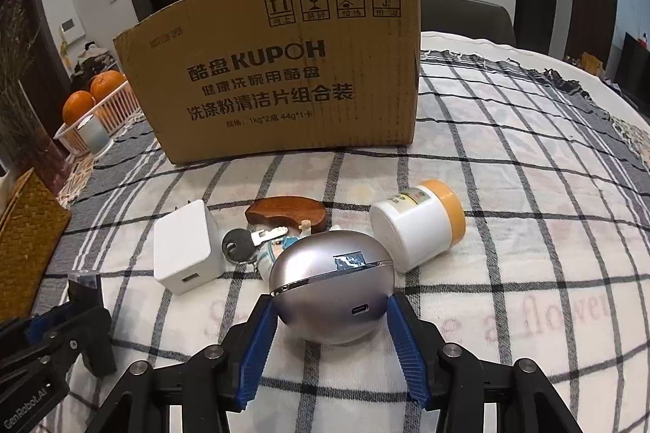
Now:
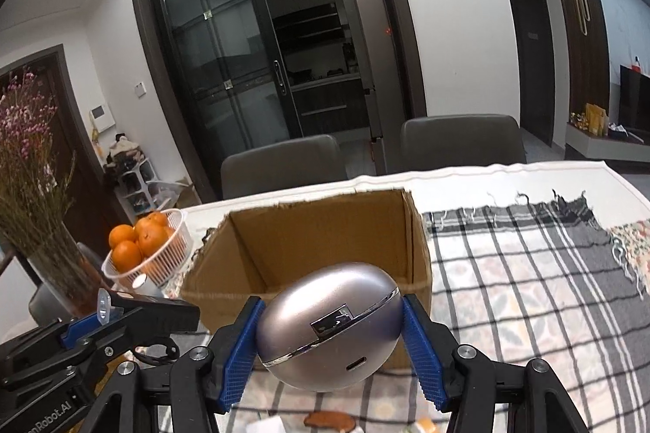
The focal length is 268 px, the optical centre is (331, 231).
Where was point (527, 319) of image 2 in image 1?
[534, 134]
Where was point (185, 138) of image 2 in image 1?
hidden
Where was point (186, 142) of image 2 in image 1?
hidden
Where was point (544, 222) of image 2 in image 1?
[537, 81]
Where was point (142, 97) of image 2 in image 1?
[115, 2]
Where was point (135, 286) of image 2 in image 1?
[80, 126]
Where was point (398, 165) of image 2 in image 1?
hidden
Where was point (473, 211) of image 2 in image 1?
[460, 55]
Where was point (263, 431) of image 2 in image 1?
[174, 224]
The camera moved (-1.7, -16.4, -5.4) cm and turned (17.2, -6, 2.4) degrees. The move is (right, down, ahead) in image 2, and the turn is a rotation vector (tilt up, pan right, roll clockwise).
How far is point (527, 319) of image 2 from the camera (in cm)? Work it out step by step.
Same point in image 1: (534, 134)
Lens distortion: too large to triangulate
Estimated depth ≈ 26.6 cm
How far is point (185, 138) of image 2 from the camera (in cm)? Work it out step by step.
Same point in image 1: hidden, so can't triangulate
Estimated depth ≈ 155.0 cm
